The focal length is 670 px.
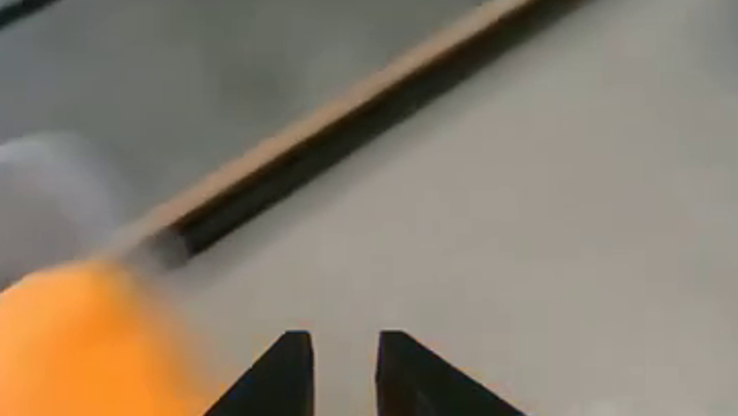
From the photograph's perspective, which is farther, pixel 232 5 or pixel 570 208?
pixel 232 5

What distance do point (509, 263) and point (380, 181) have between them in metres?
0.095

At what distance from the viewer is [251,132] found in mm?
1507

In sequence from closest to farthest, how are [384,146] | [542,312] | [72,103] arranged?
[542,312] → [384,146] → [72,103]

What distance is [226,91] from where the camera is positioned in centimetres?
156.1

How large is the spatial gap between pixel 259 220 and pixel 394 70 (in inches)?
5.76

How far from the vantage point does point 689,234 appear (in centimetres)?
43.1

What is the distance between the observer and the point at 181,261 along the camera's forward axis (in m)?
0.395

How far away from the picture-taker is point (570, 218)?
43.1 centimetres

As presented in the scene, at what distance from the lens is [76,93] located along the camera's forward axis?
5.012 ft

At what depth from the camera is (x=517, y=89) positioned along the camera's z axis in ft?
1.581

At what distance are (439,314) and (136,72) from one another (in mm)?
1384

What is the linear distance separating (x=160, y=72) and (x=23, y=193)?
4.593 feet

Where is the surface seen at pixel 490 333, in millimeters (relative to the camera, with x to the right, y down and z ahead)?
(69, 72, 387)

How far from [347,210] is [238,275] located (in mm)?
80

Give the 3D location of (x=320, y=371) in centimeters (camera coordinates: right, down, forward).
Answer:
(-2.7, 9.2, 36.7)

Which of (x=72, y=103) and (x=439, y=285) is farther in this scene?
(x=72, y=103)

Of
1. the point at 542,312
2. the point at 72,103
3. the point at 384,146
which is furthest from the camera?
the point at 72,103

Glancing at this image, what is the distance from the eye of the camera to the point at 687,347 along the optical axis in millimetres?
392

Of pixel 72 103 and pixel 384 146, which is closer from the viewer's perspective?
pixel 384 146

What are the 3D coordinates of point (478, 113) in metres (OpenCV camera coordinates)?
(0.073, -0.063, 0.469)

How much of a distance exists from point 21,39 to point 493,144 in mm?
1540

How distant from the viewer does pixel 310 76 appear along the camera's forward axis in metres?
1.599
